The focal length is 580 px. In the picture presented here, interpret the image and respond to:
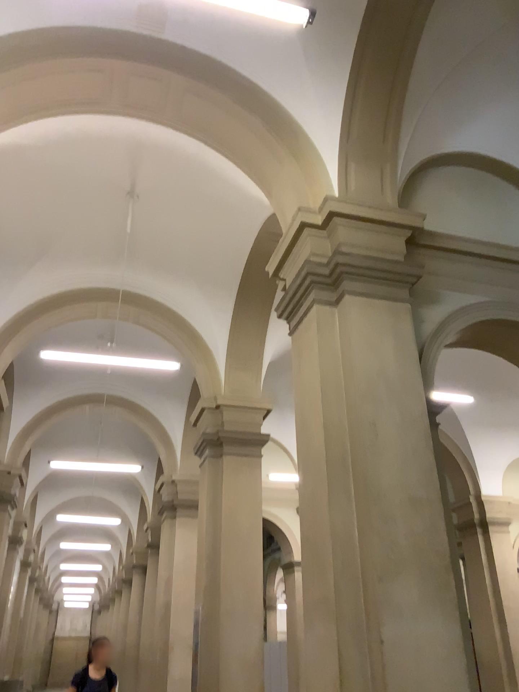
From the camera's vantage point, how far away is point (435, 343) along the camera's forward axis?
4.59m

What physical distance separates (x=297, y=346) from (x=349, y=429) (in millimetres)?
926

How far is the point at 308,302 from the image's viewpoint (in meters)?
4.53

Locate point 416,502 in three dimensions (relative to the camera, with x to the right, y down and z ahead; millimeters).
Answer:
(988, 1006, 3668)

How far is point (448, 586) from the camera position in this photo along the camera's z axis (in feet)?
11.5

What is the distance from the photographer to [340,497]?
148 inches

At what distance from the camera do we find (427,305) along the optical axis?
472 cm

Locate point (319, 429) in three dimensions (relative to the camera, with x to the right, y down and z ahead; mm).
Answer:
(408, 599, 4043)

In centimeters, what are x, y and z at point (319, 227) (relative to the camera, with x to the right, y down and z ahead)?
(47, -94, 462)

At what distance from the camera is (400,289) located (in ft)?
14.7

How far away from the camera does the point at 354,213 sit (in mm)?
4645

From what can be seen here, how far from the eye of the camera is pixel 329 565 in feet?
11.9

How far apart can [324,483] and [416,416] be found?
803 millimetres

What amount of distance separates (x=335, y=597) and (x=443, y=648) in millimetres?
661

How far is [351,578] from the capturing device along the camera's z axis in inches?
140

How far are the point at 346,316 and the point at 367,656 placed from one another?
2192 mm
